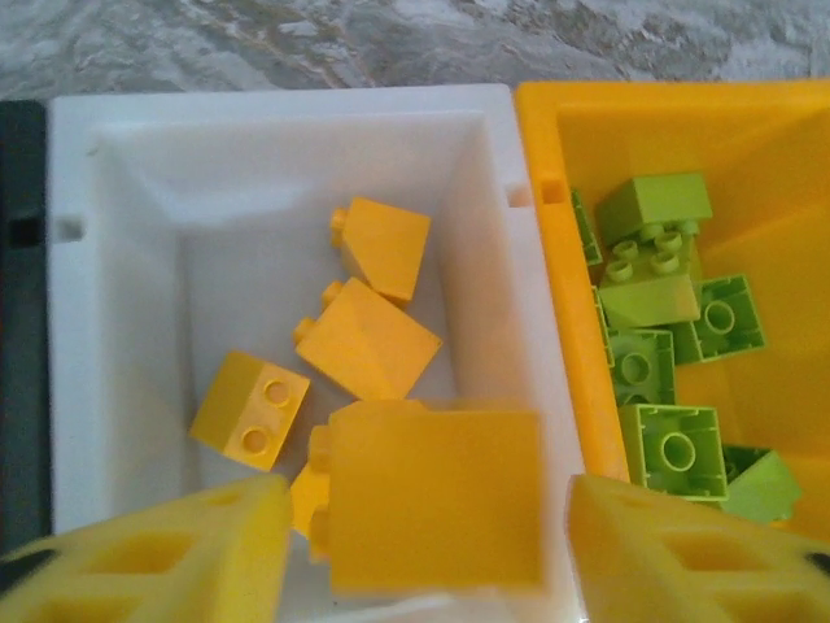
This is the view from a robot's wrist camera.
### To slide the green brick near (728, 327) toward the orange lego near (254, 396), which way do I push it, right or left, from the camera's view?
left

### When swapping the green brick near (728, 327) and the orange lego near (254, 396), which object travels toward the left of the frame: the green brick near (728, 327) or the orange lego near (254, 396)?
the green brick

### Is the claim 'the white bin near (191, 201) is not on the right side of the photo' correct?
yes

